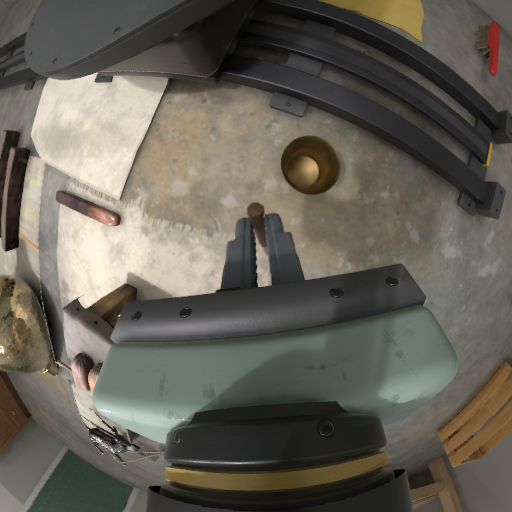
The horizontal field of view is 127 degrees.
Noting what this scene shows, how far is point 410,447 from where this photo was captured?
58.7 cm

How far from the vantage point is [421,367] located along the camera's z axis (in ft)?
0.138

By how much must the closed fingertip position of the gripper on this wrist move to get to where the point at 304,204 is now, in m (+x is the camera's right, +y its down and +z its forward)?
(0.080, -0.067, 0.215)

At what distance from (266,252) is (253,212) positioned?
0.090 m

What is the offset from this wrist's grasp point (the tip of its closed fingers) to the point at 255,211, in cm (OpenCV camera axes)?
(-0.3, -0.7, -2.5)

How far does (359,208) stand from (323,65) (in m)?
0.274

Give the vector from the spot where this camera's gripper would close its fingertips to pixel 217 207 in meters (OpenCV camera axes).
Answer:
(-0.070, -0.065, 0.231)

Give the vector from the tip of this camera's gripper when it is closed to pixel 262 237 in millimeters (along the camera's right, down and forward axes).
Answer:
(2, 6, 14)

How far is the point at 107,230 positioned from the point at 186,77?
1.137 ft

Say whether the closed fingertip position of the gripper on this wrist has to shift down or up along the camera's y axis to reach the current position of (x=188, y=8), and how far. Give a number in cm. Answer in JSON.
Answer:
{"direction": "up", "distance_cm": 20.3}

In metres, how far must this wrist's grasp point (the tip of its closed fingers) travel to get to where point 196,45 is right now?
0.226

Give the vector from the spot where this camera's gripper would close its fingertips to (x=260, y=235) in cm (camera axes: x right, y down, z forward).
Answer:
(0.1, 0.5, 0.9)

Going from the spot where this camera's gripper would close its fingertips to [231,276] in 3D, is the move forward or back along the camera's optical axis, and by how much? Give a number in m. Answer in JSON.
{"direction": "back", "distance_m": 0.057}

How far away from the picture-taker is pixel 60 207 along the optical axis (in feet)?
1.393

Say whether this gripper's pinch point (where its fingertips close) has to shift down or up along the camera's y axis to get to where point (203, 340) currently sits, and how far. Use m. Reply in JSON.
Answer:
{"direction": "down", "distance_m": 0.046}

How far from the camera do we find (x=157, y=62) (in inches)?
8.37

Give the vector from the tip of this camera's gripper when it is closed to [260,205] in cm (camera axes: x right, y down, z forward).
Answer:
(0.0, -1.1, -2.5)

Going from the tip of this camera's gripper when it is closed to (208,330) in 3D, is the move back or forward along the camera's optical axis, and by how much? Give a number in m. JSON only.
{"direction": "back", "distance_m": 0.096}

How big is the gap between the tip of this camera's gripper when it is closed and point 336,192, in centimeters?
26.0

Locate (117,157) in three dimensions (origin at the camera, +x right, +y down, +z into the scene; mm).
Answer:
(-279, -199, 376)
